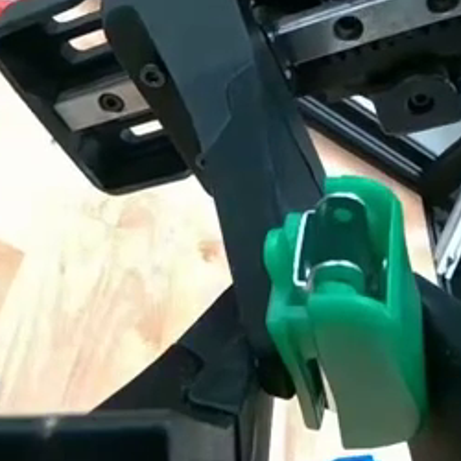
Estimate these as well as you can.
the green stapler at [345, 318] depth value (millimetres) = 72
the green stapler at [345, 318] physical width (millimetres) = 21
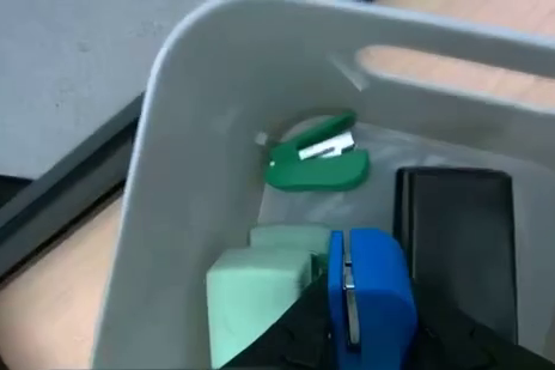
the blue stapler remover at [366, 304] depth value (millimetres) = 82
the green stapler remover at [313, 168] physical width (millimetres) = 23
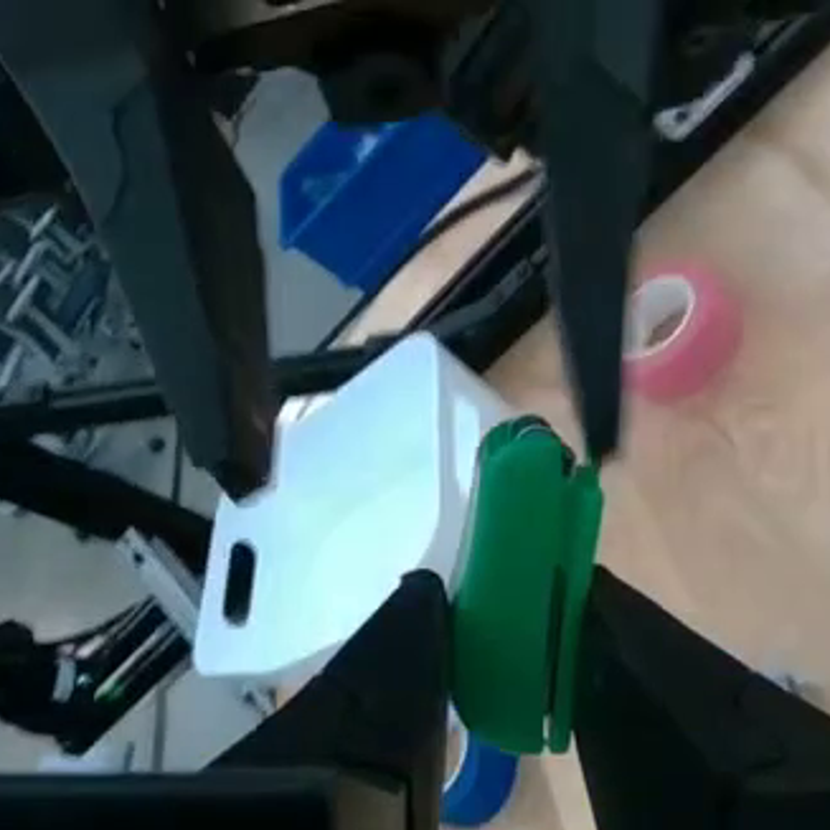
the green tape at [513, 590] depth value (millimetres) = 96
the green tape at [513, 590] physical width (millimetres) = 15
